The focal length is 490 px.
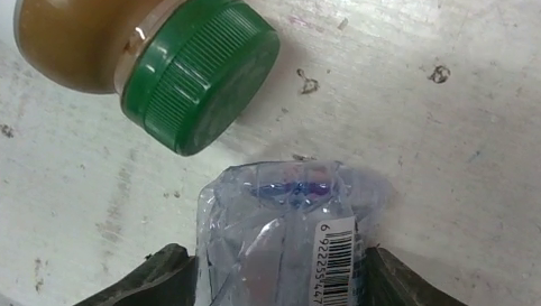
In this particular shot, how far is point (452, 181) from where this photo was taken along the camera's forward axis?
139 millimetres

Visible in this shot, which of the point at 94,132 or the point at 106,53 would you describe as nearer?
the point at 106,53

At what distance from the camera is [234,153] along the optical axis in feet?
0.507

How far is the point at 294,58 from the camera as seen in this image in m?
0.146

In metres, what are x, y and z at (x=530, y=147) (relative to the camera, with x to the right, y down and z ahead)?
(0.072, -0.002, 0.132)

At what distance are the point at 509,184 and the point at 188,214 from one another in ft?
0.325

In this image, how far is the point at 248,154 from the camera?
0.503 feet

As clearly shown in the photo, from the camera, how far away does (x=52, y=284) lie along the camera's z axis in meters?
0.182

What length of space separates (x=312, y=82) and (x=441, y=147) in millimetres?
42

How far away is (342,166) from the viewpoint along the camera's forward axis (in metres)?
0.144

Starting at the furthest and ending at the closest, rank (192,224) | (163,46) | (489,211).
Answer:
(192,224) → (489,211) → (163,46)

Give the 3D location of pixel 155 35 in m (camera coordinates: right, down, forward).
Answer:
(-0.025, -0.025, 0.108)

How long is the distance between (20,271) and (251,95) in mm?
119

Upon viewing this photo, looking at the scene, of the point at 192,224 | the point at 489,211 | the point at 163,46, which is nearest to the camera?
the point at 163,46

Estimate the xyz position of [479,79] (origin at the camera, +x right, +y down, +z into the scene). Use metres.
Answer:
(0.057, -0.020, 0.133)

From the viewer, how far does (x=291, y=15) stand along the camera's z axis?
144 millimetres

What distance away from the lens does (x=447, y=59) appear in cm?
13.5

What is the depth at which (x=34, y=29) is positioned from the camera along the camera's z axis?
0.110 m

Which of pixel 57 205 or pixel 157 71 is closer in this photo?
pixel 157 71

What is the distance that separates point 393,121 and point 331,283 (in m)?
0.051

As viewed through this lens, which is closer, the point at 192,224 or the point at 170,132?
the point at 170,132

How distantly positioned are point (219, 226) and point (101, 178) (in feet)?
0.210

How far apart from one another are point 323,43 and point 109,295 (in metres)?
0.089
